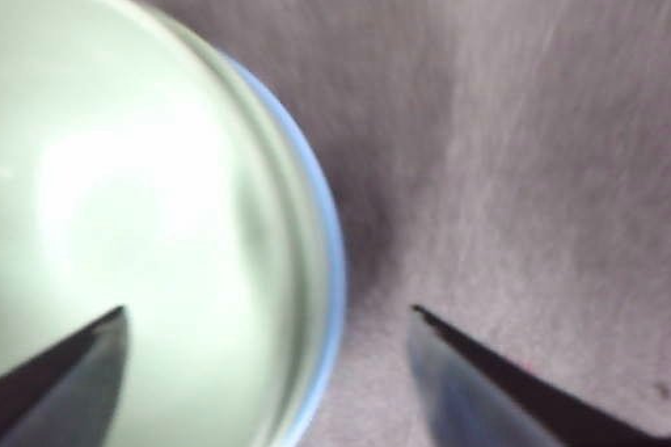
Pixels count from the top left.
What's the distance from my viewpoint to the green bowl at (50, 235)? Roughly is fine. Tell me briefly.
=> Depth: 213 millimetres.
Am I to the right of the green bowl at (50, 235), meaning I should slide left?
=> yes
